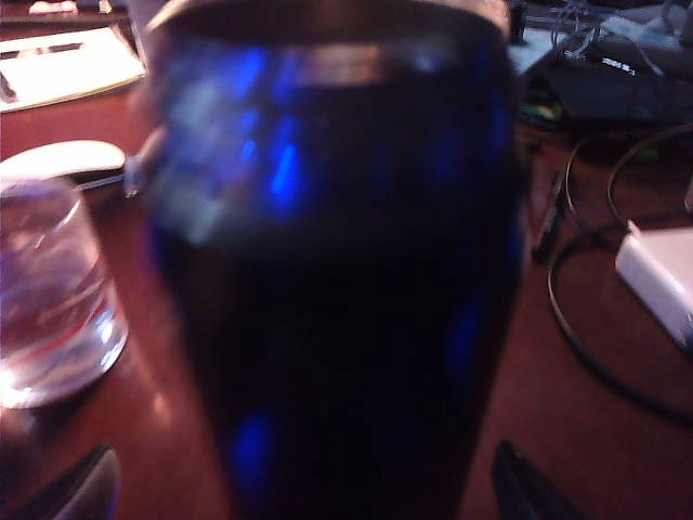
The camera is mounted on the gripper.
Of the spot at 559,26 and the spot at 212,421, the camera is farther from the spot at 559,26.
The spot at 86,315 appears at a camera distance of 9.7 in.
Looking at the spot at 523,126 and the spot at 543,49, the one further back is the spot at 543,49.
Between the spot at 553,102 and the spot at 519,26, the one that comes first in depth is the spot at 553,102.
